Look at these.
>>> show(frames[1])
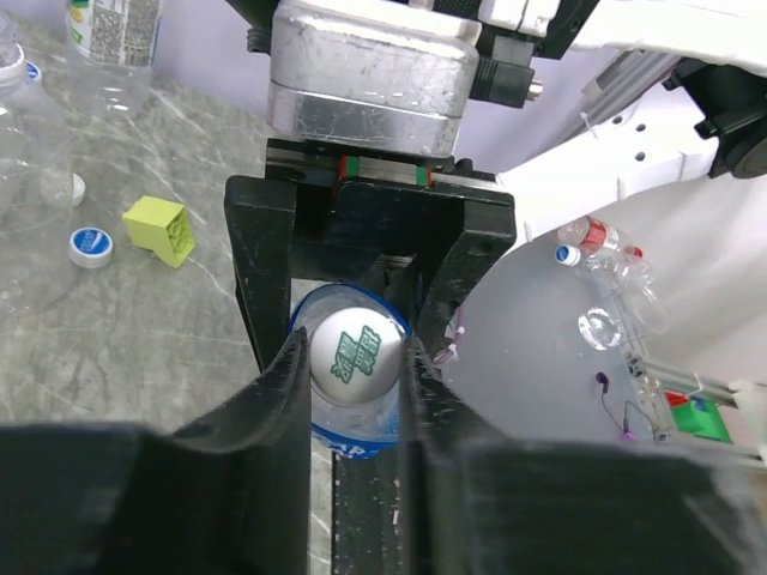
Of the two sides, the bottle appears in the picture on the left.
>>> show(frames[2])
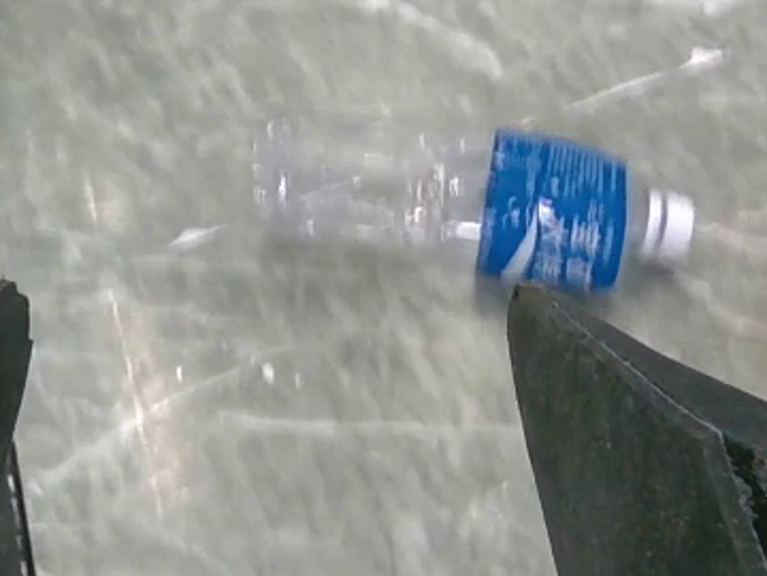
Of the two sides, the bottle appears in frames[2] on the right.
